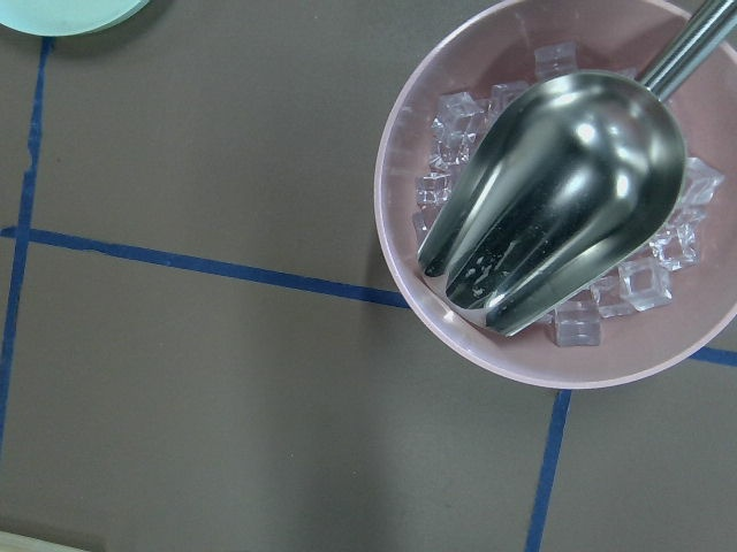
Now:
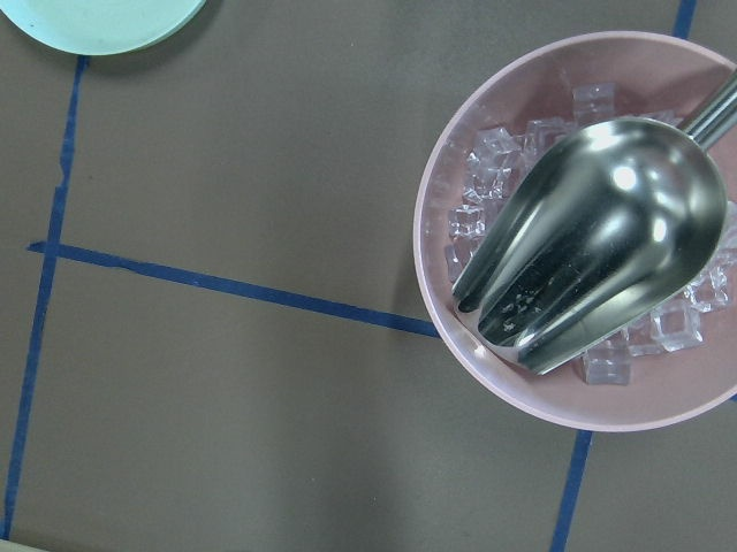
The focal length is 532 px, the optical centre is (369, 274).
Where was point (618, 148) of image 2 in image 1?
[578, 105]
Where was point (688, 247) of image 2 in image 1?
[650, 201]
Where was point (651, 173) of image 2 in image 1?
[611, 128]
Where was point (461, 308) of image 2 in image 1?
[427, 274]
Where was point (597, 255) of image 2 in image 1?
[561, 214]
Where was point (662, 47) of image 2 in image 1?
[619, 2]
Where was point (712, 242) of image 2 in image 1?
[673, 194]
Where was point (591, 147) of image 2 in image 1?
[551, 104]
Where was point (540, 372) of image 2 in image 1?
[509, 333]
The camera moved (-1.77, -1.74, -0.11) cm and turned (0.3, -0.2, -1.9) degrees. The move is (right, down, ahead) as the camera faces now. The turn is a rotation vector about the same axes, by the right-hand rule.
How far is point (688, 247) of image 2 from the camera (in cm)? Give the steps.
Same point in image 1: (650, 201)
Lens distortion: small
Corrected for the turn = (650, 201) rotated by (-0.3, 0.2, 1.9) degrees = (654, 213)
Shift in x = 654 - 688 = -34 px
Pixels from centre = 654 - 369 = 285 px
Depth = (focal length · move right - pixels from centre · move ahead) / shift = (532 · (-1.77) - 285 · (-0.11)) / (-34) = (-941.64 - (-31.35)) / (-34) = -910.29 / (-34) = 26.8 cm
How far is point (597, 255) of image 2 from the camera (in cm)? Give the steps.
Same point in image 1: (561, 214)
Lens distortion: small
Corrected for the turn = (561, 214) rotated by (-0.3, 0.2, 1.9) degrees = (565, 223)
Shift in x = 565 - 597 = -32 px
Pixels from centre = 565 - 369 = 196 px
Depth = (focal length · move right - pixels from centre · move ahead) / shift = (532 · (-1.77) - 196 · (-0.11)) / (-32) = (-941.64 - (-21.56)) / (-32) = -920.08 / (-32) = 28.8 cm
